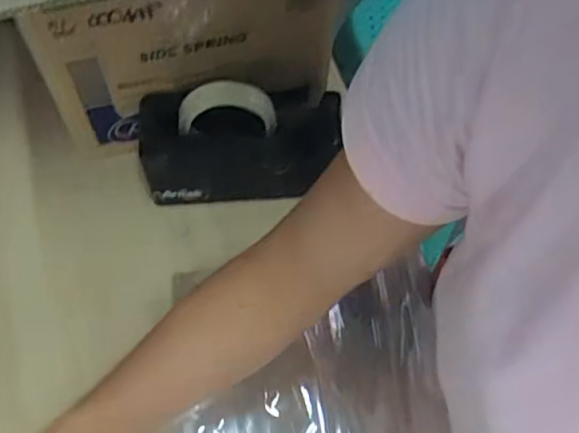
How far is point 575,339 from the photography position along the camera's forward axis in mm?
233

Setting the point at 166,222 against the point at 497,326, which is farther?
the point at 166,222

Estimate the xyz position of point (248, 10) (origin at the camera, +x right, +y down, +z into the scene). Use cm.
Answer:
(-3.8, -17.9, 56.5)

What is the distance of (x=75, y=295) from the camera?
0.692 meters

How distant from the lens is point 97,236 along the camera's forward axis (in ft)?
2.222

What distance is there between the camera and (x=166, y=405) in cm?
37.6

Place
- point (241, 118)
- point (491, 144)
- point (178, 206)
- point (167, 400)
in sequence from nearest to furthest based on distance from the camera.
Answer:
point (491, 144), point (167, 400), point (241, 118), point (178, 206)

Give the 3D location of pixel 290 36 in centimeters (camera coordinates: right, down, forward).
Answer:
(-0.2, -17.3, 62.2)

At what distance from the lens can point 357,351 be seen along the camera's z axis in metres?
0.583

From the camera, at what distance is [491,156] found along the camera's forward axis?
0.236 m

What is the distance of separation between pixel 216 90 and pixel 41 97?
11.19 inches

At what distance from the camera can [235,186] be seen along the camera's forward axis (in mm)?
631

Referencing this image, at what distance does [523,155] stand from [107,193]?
1.789ft

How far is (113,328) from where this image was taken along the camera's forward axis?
0.682 meters

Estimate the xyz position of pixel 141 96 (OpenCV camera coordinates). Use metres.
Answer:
(-0.151, -0.121, 0.625)

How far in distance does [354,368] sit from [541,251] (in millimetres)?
376

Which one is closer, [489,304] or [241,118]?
[489,304]

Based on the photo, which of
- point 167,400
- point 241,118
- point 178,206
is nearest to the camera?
point 167,400

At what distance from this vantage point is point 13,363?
67.8cm

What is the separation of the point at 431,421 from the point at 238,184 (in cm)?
30.2

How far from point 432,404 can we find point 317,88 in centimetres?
36.4

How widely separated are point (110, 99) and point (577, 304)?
501 mm

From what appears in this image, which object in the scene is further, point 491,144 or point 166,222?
point 166,222
